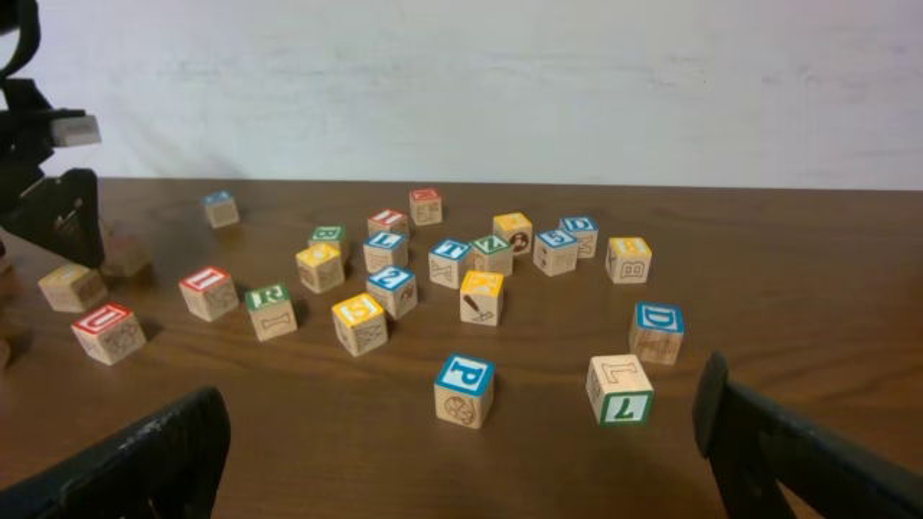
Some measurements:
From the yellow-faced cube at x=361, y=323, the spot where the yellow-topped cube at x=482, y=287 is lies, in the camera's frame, 89 millimetres to the right, 24 millimetres up and 31 millimetres forward.
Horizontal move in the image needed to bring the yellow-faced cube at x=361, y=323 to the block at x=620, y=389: right.
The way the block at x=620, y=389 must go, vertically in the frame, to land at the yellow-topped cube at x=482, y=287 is up.
